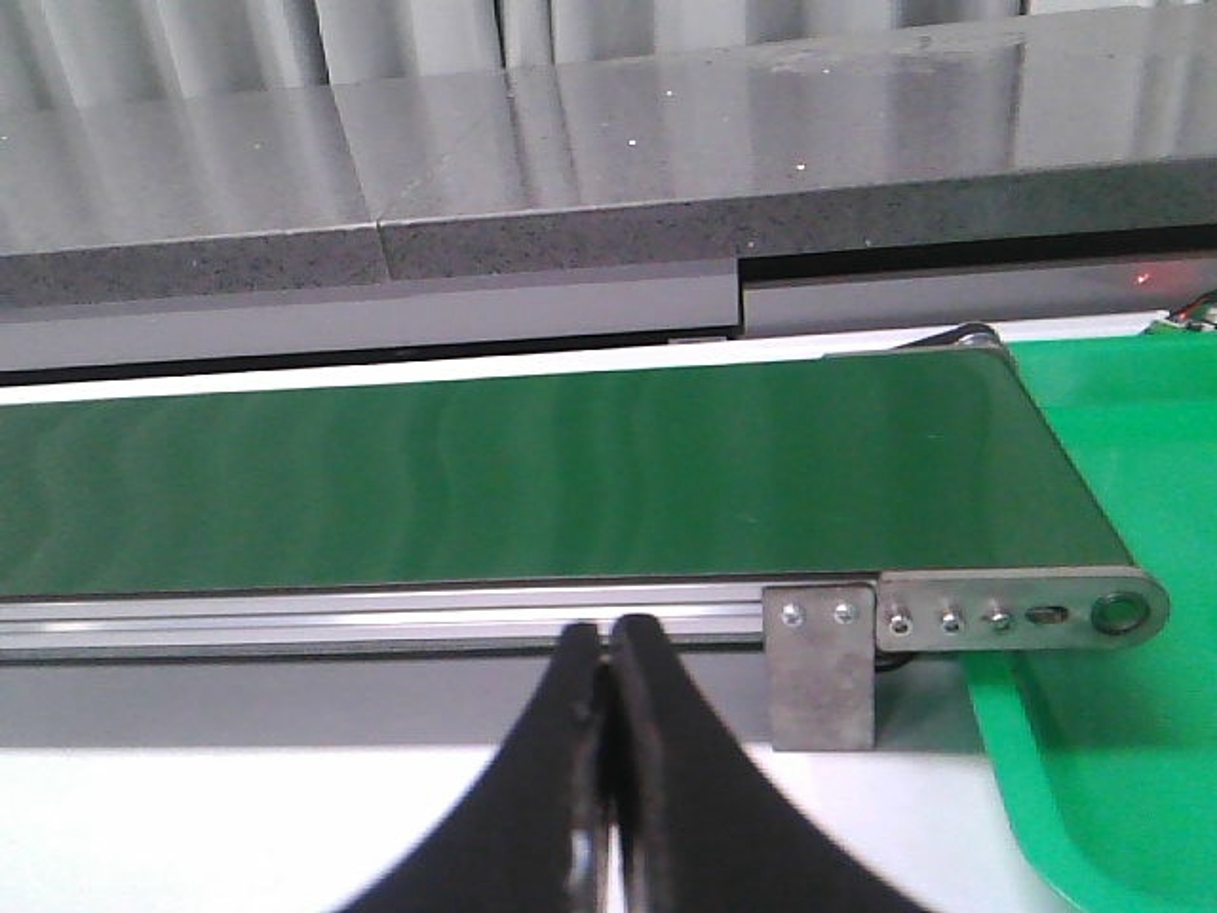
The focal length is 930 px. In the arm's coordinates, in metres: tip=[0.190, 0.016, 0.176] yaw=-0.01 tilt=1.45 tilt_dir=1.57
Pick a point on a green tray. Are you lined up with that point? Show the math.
Green tray: pixel (1100, 740)
Spot straight below the gripper: below the picture
Offset right in the picture: about 0.142 m
Offset up in the picture: about 0.135 m
Picture right, in the arm's axes = (cos(yaw), sin(yaw)) = (cos(-0.01), sin(-0.01)) = (1.000, -0.010)
Picture up, in the arm's axes = (-sin(yaw), cos(yaw)) = (0.010, 1.000)
Move = offset right * picture right + offset up * picture up = 0.142 * (1.000, -0.010) + 0.135 * (0.010, 1.000) = (0.143, 0.134) m
Goal = tip + move = (0.190, 0.016) + (0.143, 0.134) = (0.333, 0.150) m
Length of the move = sqrt(0.143^2 + 0.134^2) = 0.196 m
Lined up (within 0.02 m)? 0.196 >= 0.02, so no
